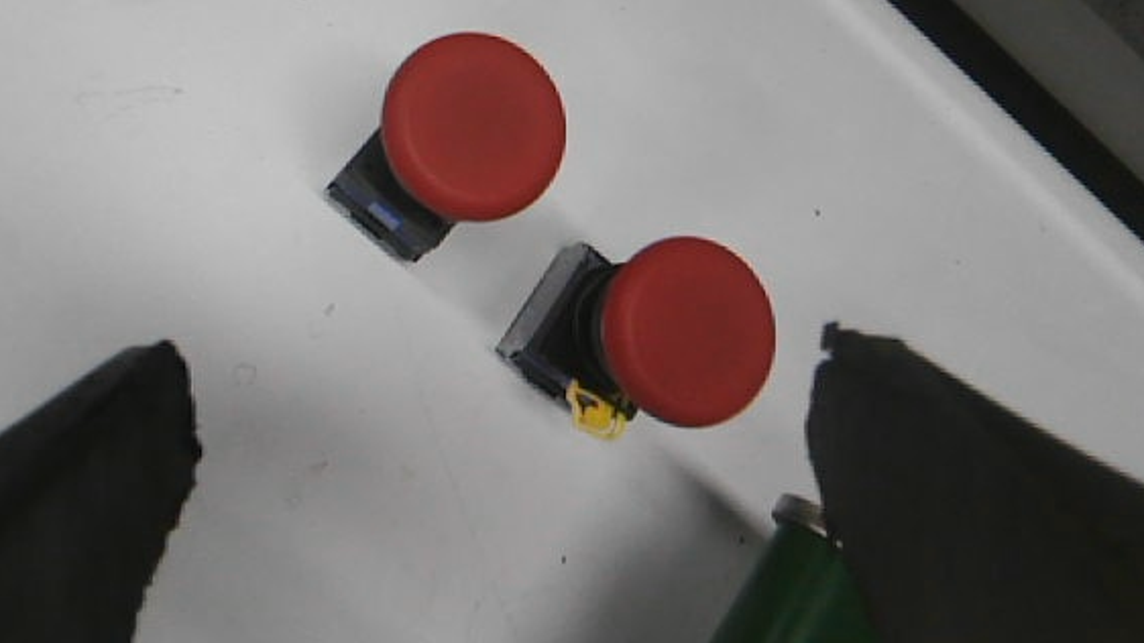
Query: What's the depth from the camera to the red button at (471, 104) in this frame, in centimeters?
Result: I'd say 20.0 centimeters.
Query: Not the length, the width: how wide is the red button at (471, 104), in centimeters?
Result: Best guess: 3.8 centimeters.
